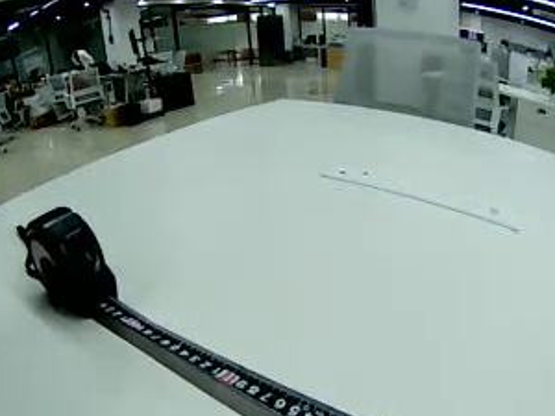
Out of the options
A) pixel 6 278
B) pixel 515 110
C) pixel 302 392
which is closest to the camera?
pixel 302 392

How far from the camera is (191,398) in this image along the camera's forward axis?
0.736 ft

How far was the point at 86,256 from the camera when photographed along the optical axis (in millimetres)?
296

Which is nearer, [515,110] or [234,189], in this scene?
[234,189]

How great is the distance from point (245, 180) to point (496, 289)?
1.216ft

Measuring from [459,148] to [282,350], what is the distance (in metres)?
0.67

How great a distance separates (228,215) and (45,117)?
18.511ft

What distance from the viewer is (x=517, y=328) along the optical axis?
280mm

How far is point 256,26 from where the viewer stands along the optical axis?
19.432 feet

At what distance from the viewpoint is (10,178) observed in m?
3.15

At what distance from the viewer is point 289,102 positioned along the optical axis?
1.18 m

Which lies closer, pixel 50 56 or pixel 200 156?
pixel 200 156

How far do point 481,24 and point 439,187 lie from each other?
6.53 m

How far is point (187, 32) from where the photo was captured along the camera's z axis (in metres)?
5.78

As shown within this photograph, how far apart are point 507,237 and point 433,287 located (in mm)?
174

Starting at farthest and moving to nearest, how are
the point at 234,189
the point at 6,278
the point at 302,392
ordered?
the point at 234,189
the point at 6,278
the point at 302,392

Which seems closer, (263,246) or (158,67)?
(263,246)

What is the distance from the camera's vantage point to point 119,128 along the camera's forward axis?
4312 mm

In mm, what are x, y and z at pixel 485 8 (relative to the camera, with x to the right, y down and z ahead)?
(3469, -3473, 5204)

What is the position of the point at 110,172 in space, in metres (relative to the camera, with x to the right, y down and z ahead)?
(-0.291, -0.072, 0.649)

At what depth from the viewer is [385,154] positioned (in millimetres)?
690

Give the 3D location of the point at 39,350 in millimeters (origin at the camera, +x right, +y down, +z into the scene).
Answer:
(-192, 109, 258)

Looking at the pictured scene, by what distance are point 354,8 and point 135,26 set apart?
11.536 feet
